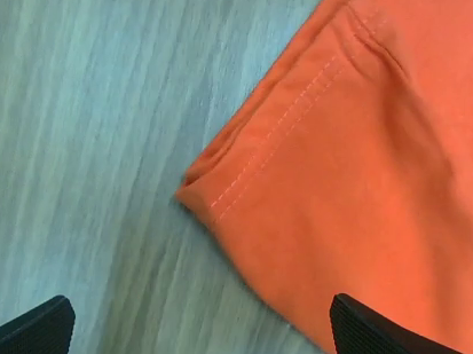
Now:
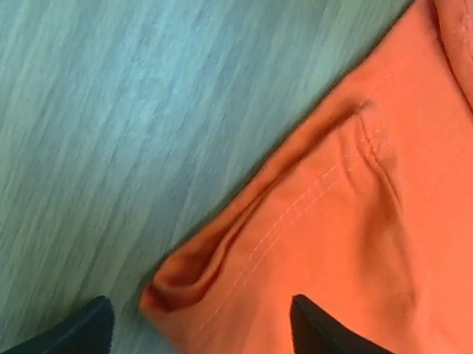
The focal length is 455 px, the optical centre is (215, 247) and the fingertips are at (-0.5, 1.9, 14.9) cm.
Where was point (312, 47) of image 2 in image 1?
out of view
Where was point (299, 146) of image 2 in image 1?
[301, 45]
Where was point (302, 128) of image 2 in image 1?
[302, 31]
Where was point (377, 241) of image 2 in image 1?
[396, 117]
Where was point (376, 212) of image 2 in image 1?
[388, 90]
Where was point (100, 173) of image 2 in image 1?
[137, 95]
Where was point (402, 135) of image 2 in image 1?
[402, 15]
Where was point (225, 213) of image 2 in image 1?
[241, 111]
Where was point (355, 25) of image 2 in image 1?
out of view
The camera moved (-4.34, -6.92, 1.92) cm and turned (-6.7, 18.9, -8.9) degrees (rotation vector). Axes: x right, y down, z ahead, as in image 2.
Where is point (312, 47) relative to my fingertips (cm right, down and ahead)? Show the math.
In image 1: out of view, so can't triangulate
Depth ≈ 15.9 cm
Right of the camera = (x − centre x) × depth / focal length = (312 − 215) × 15.9 / 455 = 3.4 cm
Down from the camera = (y − centre y) × depth / focal length = (47 − 247) × 15.9 / 455 = -7.0 cm
Offset = (right, down, depth) − fingertips = (3.4, -7.0, 15.9) − (-0.5, 1.9, 14.9) = (3.9, -8.9, 1.0) cm
Between the fingers? no
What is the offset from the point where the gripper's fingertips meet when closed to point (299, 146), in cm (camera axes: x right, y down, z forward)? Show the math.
In image 1: (301, 45)
Lens distortion: small
Without the rotation = (301, 45) rotated by (6.7, -18.9, 8.9) degrees = (186, -13)
Parallax in y = -13 − 146 = -159 px
Pixels from centre = -13 − 247 = -260 px
Depth = (focal length × move down − pixels from centre × move ahead) / parallax = (455 × (-6.92) − (-260) × 1.92) / (-159) = (-3148.6 − (-499.2)) / (-159) = -2649.4 / (-159) = 16.7 cm
Right of the camera = (x − centre x) × depth / focal length = (299 − 215) × 16.7 / 455 = 3.1 cm
Down from the camera = (y − centre y) × depth / focal length = (146 − 247) × 16.7 / 455 = -3.7 cm
Offset = (right, down, depth) − fingertips = (3.1, -3.7, 16.7) − (-0.5, 1.9, 14.9) = (3.6, -5.6, 1.8) cm
Between the fingers? no
